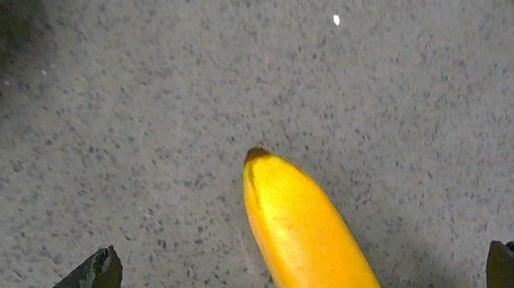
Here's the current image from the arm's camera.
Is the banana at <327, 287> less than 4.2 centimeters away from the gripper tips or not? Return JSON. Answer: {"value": false}
